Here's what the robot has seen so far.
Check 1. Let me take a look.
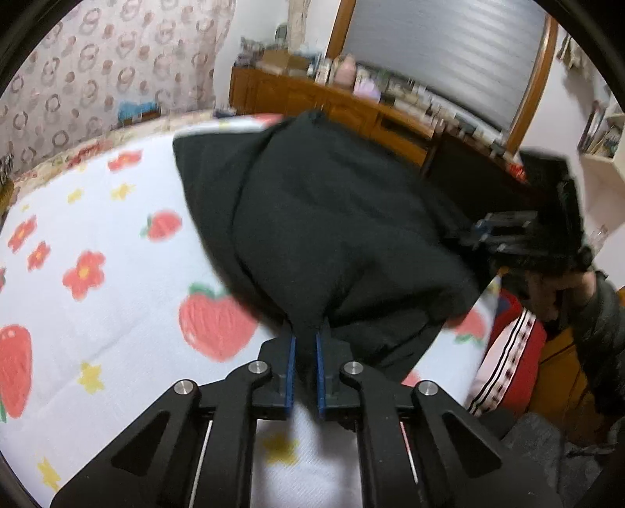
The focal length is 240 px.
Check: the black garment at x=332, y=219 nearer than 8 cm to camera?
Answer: no
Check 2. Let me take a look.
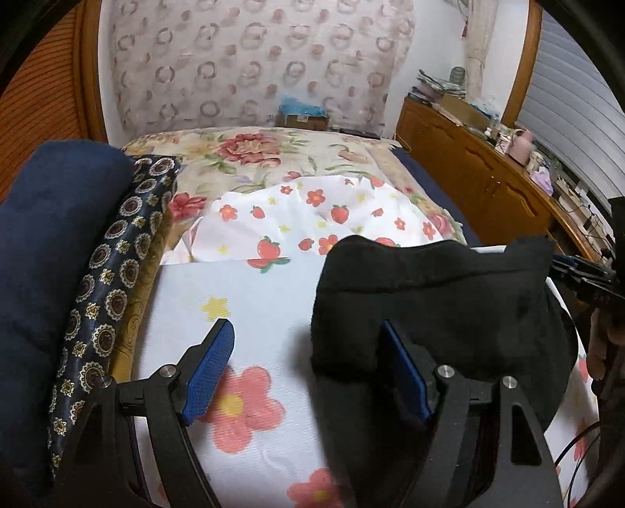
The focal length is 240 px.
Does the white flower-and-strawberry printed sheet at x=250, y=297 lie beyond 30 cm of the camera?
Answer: no
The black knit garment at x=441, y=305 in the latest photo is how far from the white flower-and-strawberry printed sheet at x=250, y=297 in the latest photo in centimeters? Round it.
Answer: 12
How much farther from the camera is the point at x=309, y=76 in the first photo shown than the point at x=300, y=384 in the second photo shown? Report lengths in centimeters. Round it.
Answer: 119
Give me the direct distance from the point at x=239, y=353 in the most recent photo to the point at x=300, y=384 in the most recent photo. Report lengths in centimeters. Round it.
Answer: 4
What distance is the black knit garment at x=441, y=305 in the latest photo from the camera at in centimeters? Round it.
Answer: 12
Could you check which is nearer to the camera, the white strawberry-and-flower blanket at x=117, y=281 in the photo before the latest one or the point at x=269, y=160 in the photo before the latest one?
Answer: white strawberry-and-flower blanket at x=117, y=281 in the photo before the latest one
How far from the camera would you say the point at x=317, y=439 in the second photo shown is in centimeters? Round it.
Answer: 10
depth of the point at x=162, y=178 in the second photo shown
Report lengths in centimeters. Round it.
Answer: 13
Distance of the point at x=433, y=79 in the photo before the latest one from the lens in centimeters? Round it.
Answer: 101
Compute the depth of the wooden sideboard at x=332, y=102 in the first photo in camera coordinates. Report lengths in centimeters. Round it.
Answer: 116
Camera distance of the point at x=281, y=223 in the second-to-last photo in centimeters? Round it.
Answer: 16
